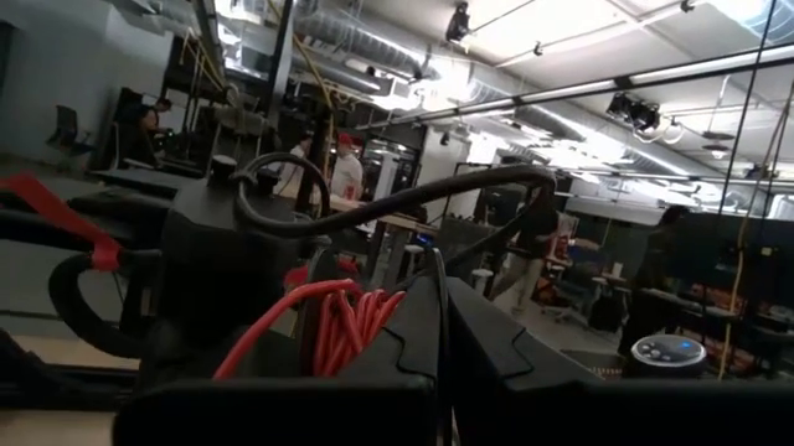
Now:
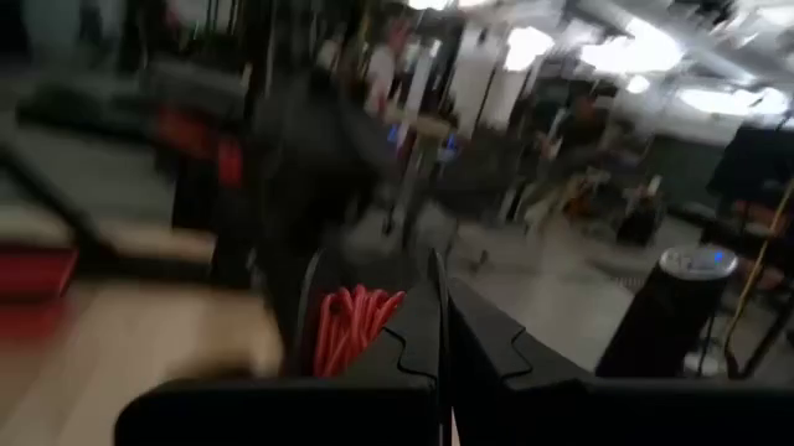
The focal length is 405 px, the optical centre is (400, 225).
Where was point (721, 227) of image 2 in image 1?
[684, 309]
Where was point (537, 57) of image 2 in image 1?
[495, 157]
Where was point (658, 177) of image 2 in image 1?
[619, 264]
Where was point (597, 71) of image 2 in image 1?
[550, 168]
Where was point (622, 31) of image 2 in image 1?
[565, 135]
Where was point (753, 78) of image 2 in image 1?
[684, 174]
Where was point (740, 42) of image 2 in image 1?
[667, 144]
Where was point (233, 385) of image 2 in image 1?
on the gripper
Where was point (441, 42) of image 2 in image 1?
[404, 147]
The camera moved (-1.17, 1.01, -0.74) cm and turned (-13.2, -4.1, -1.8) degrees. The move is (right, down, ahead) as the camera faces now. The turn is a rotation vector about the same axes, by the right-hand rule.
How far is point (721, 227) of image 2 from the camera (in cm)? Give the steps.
Same point in image 1: (684, 309)
Lens distortion: small
With the camera's turn undone = (684, 309) rotated by (13.2, 4.1, 1.8) degrees = (721, 226)
Shift in y = 226 - 227 = -1 px, too small to triangulate
Depth ≈ 220.5 cm
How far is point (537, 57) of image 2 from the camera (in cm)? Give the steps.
Same point in image 1: (495, 157)
Lens distortion: small
With the camera's turn undone = (495, 157) rotated by (13.2, 4.1, 1.8) degrees = (538, 57)
Shift in x = 538 - 537 = 1 px, too small to triangulate
Depth ≈ 431.2 cm
